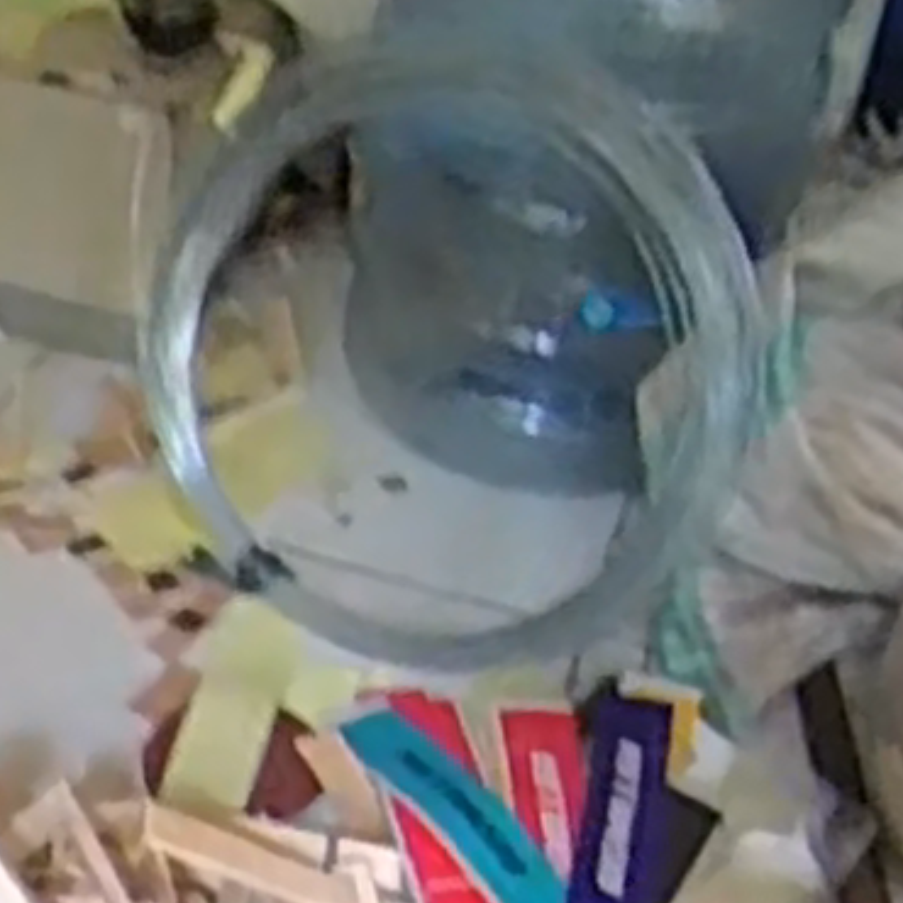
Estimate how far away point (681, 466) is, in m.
1.004
